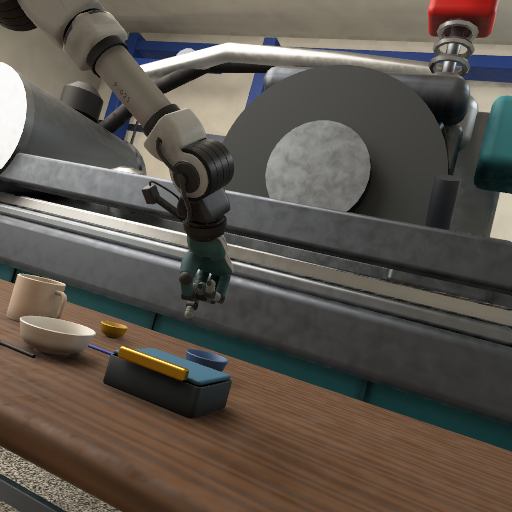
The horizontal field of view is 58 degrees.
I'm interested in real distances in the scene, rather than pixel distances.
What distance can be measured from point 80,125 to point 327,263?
173.6 cm

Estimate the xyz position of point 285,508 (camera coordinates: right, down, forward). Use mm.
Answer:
(32, 271, 490)

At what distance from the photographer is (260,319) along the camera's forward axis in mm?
1671

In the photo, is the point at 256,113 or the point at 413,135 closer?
the point at 413,135

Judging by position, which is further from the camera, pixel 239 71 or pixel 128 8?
pixel 128 8

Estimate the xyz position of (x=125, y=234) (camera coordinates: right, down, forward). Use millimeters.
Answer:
(-593, -98, 2079)

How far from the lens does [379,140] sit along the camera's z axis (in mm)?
2043

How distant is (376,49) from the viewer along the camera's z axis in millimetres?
5771

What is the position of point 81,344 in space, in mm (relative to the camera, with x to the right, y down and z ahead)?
(-327, 166, 858)

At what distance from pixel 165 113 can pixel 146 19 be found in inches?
281.09

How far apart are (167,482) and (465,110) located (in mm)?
2225

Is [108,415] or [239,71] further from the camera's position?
[239,71]

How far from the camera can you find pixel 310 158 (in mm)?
2070

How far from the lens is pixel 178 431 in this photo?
63.6 cm

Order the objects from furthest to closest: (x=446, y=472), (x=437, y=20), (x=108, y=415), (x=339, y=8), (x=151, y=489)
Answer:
(x=339, y=8) → (x=437, y=20) → (x=446, y=472) → (x=108, y=415) → (x=151, y=489)

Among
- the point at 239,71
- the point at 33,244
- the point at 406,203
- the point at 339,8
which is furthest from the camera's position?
the point at 339,8

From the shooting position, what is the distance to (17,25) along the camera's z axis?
66.3cm

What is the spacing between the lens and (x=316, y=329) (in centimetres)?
159.3

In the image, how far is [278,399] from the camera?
39.22 inches

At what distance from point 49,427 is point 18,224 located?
1897 mm

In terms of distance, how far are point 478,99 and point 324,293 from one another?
4.632 metres

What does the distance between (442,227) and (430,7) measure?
1396 mm

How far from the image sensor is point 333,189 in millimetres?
2008
